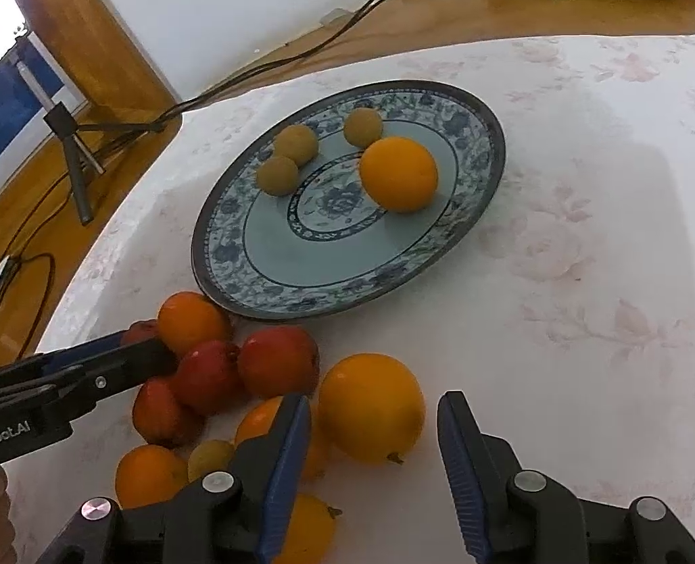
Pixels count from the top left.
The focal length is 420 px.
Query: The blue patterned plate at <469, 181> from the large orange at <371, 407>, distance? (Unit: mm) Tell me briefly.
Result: Around 116 mm, point to point.
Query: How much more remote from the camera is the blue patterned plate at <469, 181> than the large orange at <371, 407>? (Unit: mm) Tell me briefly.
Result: 65 mm, approximately.
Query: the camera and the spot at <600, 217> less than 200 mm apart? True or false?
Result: true
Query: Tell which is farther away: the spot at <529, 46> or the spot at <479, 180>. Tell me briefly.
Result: That would be the spot at <529, 46>.
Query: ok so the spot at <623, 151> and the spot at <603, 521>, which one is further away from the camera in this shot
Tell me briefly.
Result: The spot at <623, 151> is the more distant one.
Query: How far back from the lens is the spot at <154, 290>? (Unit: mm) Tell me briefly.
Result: Looks like 250 mm.
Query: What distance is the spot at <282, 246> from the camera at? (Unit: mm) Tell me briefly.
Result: Maybe 213 mm.
